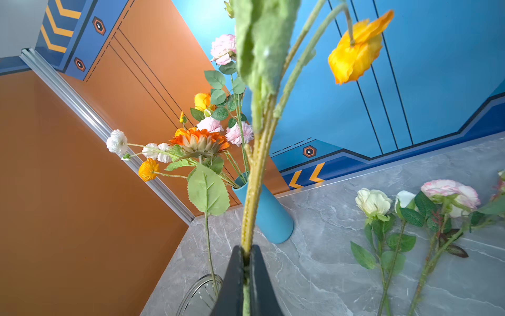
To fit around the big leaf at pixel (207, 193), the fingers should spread 7.7 cm.
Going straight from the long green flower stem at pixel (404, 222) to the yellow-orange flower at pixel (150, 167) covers 63.9 cm.
